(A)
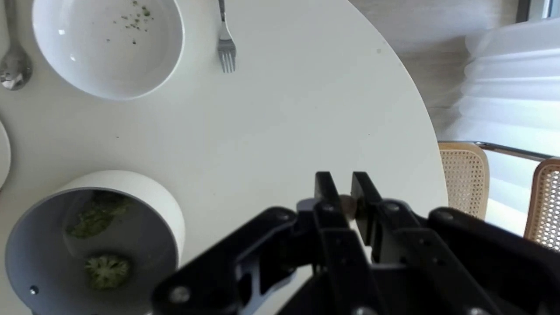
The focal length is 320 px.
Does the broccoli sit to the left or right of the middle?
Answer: Left
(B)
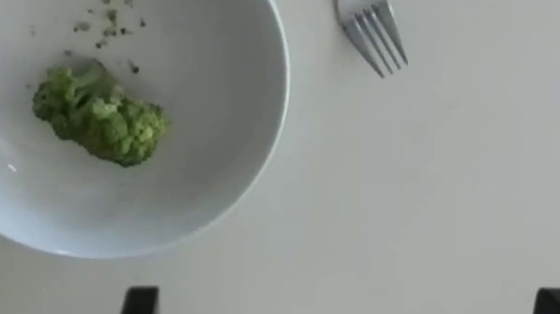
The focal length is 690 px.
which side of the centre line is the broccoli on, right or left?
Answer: Left
